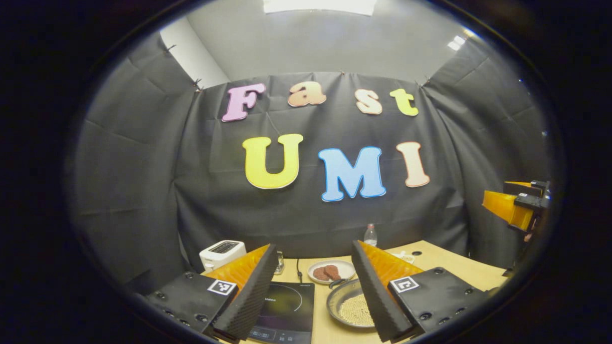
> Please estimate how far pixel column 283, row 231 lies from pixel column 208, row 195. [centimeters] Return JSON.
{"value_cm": 52}
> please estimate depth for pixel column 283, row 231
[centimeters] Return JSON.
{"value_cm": 82}
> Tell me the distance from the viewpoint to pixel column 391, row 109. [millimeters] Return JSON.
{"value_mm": 976}
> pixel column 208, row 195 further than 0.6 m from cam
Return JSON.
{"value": true}
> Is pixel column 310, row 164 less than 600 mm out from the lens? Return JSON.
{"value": false}
